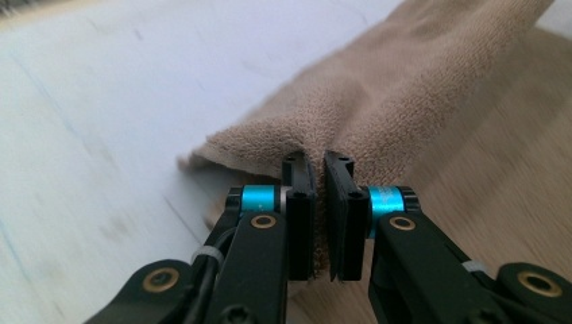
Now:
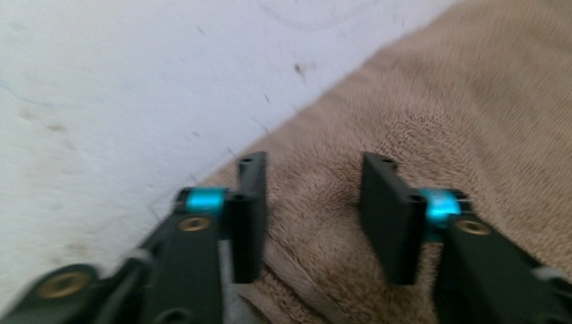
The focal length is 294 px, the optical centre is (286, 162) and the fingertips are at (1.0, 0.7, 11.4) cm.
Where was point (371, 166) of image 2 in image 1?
[326, 164]
